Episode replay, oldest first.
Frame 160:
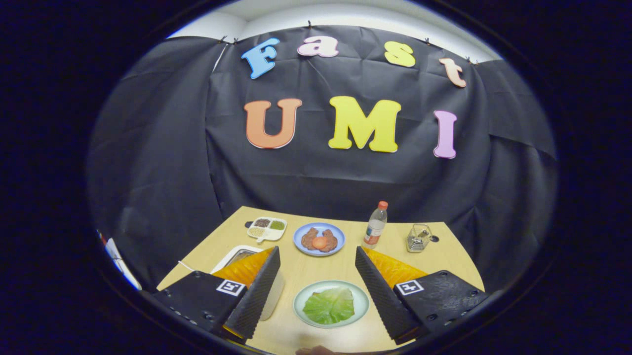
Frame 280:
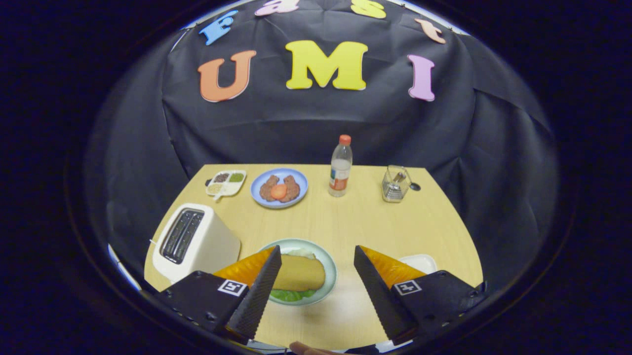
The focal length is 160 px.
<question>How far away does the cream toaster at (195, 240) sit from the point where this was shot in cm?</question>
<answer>19.5</answer>
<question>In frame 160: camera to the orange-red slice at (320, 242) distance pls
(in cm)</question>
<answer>55.9</answer>
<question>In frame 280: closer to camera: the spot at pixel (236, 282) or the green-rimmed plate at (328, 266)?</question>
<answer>spot at pixel (236, 282)</answer>
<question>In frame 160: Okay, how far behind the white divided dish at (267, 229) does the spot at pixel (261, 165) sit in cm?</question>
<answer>19.4</answer>
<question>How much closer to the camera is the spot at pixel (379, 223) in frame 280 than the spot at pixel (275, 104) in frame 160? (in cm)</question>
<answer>26.8</answer>
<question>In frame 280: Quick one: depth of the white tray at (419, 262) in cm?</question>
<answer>30.3</answer>
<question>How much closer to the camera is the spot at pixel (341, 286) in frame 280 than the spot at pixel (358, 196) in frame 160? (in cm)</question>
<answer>55.8</answer>
